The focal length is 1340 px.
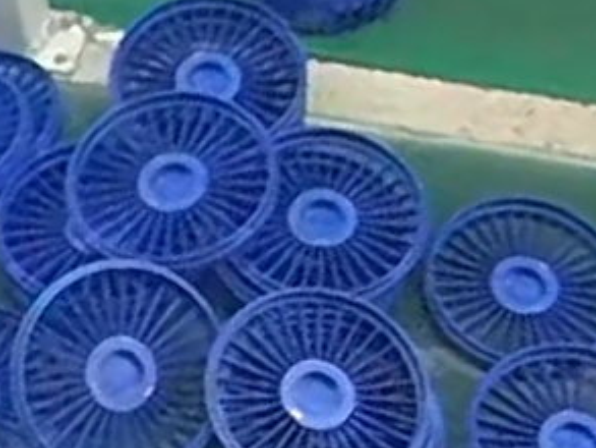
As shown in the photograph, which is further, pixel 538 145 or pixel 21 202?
pixel 538 145

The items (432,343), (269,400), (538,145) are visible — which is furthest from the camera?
(538,145)

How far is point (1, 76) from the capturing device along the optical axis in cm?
61.3

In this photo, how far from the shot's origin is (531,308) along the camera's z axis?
1.942 feet

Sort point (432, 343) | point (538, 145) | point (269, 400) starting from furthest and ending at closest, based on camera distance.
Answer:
point (538, 145) > point (432, 343) > point (269, 400)

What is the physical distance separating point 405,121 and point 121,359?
0.20 meters

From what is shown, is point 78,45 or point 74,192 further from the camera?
point 78,45

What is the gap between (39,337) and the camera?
53.1 cm

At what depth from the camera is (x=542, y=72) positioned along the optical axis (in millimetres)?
904

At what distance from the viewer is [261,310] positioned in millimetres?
544

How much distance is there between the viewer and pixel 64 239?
21.91 inches

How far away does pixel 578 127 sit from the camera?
2.161 ft

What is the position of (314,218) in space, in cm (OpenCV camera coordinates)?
(0.7, -0.2, 58.3)

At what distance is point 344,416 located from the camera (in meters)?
0.53

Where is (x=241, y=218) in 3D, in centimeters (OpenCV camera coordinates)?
(-2.4, -0.2, 56.4)

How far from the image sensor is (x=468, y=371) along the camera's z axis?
0.57 m

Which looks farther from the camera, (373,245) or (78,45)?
(78,45)

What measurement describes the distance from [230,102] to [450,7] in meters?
0.33

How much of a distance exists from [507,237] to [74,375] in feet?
0.68

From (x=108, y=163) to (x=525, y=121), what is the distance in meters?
0.21

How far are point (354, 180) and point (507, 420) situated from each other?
0.411 feet

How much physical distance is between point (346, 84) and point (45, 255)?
0.18 meters

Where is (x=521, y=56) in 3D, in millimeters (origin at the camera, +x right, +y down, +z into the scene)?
(146, -109, 897)
